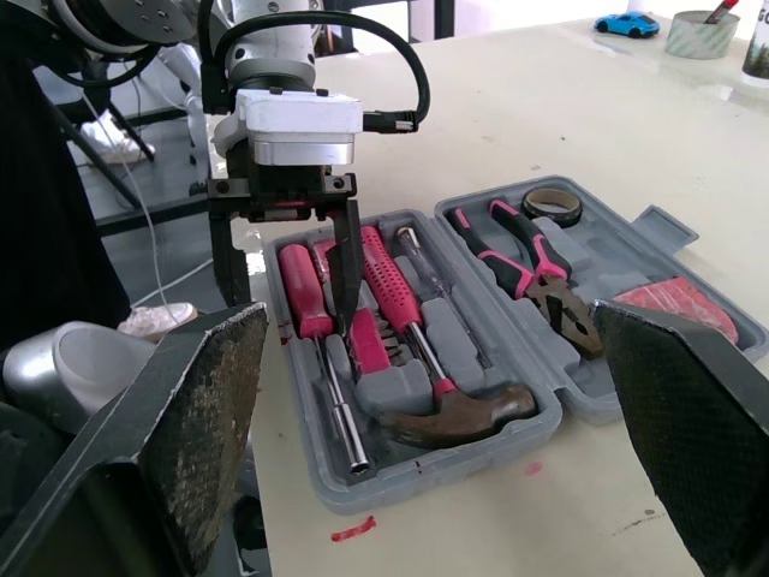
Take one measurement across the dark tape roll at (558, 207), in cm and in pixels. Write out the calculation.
Real size ≈ 4.2 cm
Edge pixels: (524, 198), (580, 214)
Size in the image = √((580 − 524)² + (214 − 198)²) = 58 px
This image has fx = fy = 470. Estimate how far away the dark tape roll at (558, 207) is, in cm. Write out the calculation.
Depth = focal length × real size ÷ size in the image = 470 × 4.2 ÷ 58 = 34.0 cm
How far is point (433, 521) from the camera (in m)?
0.205
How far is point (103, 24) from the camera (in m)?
0.284
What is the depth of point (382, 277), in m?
0.298
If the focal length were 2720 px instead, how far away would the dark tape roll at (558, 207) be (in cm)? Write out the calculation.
Depth = focal length × real size ÷ size in the image = 2720 × 4.2 ÷ 58 = 197.0 cm
